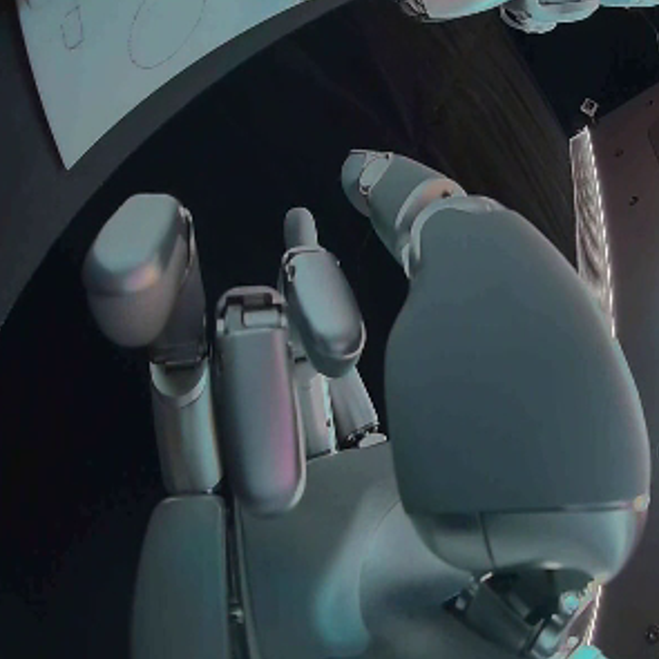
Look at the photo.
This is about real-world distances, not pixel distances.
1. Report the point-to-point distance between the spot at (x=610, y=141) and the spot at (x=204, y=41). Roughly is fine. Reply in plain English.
A straight line from the spot at (x=610, y=141) to the spot at (x=204, y=41) would be 365 centimetres long.
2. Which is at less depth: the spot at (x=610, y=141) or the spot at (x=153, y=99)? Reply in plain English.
The spot at (x=610, y=141) and the spot at (x=153, y=99) differ in depth, and the closer of them is the spot at (x=153, y=99).
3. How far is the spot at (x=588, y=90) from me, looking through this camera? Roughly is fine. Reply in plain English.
The distance between the lens and the spot at (x=588, y=90) is 195 centimetres.
